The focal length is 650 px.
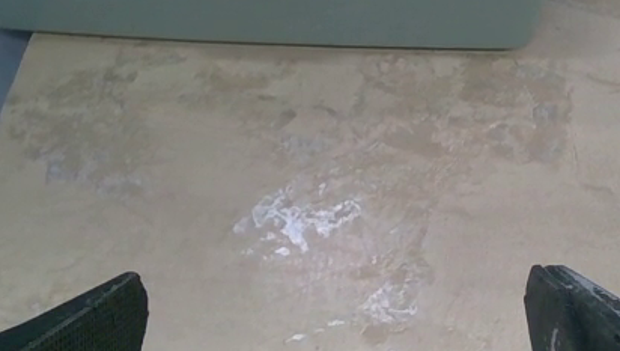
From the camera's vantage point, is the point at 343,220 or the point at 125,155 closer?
the point at 343,220

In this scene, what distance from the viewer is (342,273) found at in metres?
0.382

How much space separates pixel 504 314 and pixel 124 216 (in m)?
0.243

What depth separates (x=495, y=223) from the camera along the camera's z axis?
1.244ft

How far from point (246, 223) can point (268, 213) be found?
1.5 centimetres

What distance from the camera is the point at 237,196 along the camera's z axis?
417mm

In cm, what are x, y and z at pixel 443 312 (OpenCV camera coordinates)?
(7.6, 7.8, 36.1)

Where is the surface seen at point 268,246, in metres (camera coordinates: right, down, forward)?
(-0.024, 0.043, 0.398)

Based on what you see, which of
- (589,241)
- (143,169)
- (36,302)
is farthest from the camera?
(143,169)

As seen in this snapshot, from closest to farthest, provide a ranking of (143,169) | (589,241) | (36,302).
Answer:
(589,241) < (36,302) < (143,169)

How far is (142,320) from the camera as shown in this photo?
0.476 feet

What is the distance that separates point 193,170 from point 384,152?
0.125 metres

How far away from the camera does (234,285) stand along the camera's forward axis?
0.391m

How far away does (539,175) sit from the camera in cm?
38.7

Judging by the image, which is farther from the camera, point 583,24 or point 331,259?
point 583,24

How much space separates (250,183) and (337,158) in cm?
5.8

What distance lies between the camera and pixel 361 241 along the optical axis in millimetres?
389

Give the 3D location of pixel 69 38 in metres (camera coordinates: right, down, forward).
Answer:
(-0.177, -0.102, 0.501)

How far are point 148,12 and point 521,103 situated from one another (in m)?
0.255

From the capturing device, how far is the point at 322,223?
1.308 ft

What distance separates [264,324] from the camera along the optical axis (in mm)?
377

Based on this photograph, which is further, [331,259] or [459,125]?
[459,125]

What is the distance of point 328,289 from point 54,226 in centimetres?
18.3
